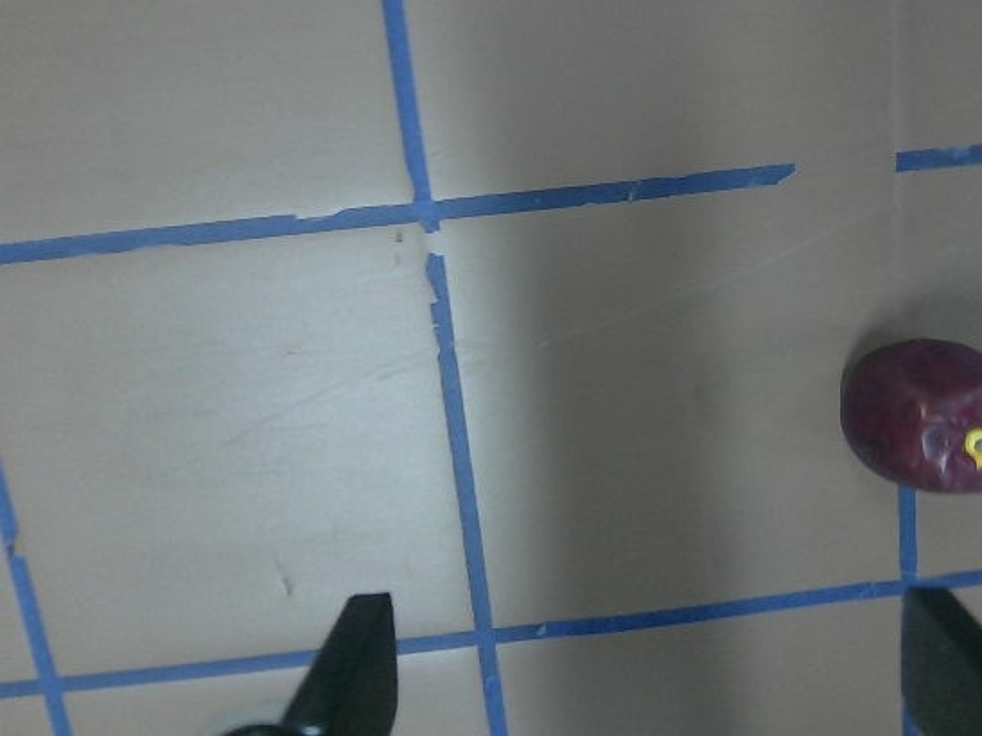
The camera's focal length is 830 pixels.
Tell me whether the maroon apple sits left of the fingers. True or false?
false
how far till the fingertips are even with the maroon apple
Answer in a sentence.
In the gripper's forward direction, the gap from the tips to the maroon apple measures 8.6 inches.
